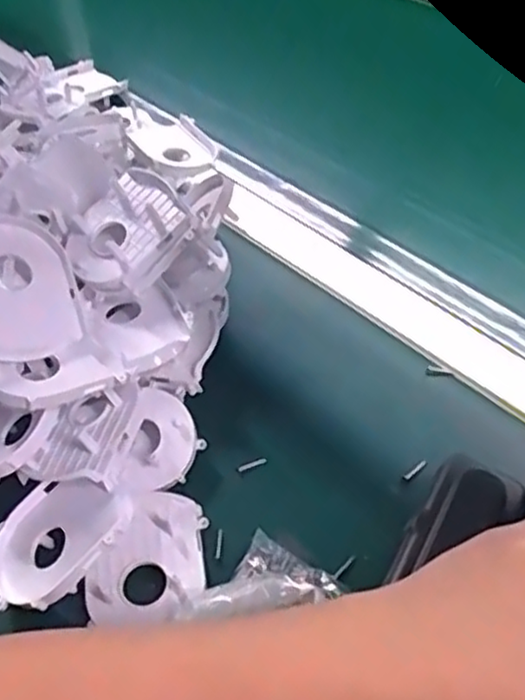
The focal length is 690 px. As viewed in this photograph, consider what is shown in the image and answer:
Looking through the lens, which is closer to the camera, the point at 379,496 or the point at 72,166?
the point at 379,496

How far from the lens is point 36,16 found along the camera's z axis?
1.236m

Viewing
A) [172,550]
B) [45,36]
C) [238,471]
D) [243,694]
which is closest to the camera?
[243,694]

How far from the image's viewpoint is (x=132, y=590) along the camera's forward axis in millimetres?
373

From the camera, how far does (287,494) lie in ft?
1.371

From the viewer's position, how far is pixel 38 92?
1.957ft

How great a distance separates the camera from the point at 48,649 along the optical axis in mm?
279

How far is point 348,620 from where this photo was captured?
0.933 feet

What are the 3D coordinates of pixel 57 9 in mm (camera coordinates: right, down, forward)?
(-393, -654, 1295)

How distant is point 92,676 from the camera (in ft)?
0.889

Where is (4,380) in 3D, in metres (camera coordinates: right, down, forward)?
(-0.140, 0.017, 0.369)

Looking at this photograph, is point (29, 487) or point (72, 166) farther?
point (72, 166)

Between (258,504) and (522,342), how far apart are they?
21.8 cm

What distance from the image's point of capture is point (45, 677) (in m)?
0.272

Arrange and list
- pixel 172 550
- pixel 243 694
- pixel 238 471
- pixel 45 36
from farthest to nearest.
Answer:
pixel 45 36, pixel 238 471, pixel 172 550, pixel 243 694

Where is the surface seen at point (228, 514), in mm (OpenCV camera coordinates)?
(-21, 96, 409)

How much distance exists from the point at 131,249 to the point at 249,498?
0.552 feet

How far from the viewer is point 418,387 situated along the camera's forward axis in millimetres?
461

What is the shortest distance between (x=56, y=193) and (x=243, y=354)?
0.159 meters

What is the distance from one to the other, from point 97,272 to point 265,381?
129 millimetres

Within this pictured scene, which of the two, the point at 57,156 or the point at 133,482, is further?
the point at 57,156

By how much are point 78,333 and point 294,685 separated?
0.220 metres

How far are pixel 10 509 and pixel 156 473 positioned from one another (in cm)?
8.5
